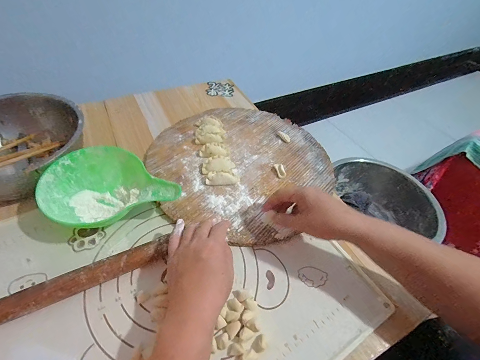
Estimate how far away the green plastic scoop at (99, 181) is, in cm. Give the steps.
Opposite edges: (35, 196), (181, 190)
True span ≈ 23.6 cm
Span in pixels = √((181 - 35)² + (196 - 190)²) = 146 px
Focal length ≈ 250 px
Depth = focal length × true span / span in pixels = 250 × 23.6 / 146 = 40.4 cm
